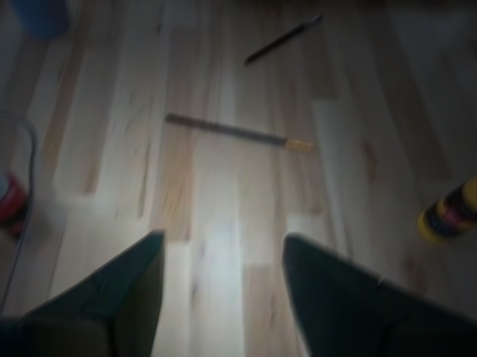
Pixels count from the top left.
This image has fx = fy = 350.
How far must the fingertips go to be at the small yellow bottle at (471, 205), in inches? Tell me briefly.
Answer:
About 10 in.
